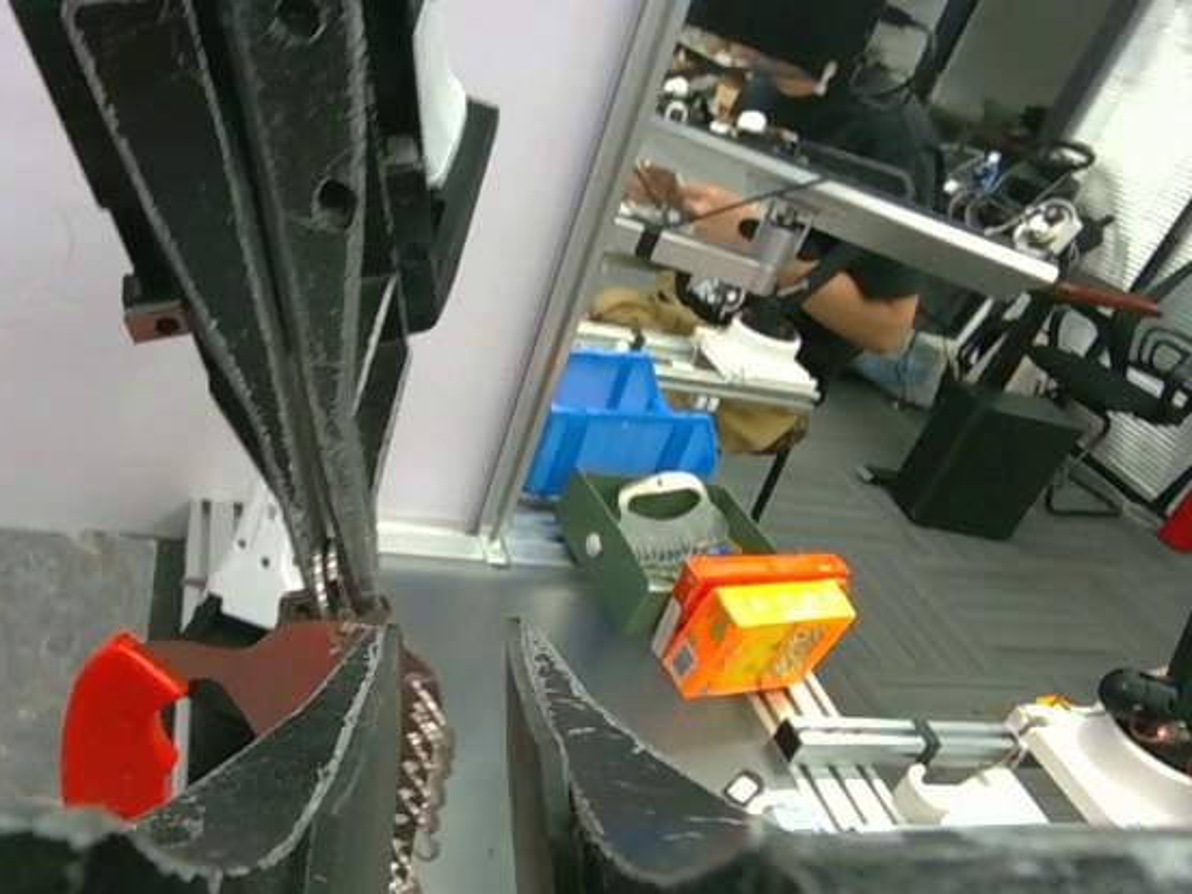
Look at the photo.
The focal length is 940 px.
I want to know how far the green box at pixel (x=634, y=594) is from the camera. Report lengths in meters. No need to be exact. 0.86 meters
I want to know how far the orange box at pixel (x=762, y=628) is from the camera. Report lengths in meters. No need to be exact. 0.78 meters
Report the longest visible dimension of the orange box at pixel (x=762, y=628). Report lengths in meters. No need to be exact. 0.16 meters
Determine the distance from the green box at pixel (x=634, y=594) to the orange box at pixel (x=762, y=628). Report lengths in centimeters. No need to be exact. 12 centimeters
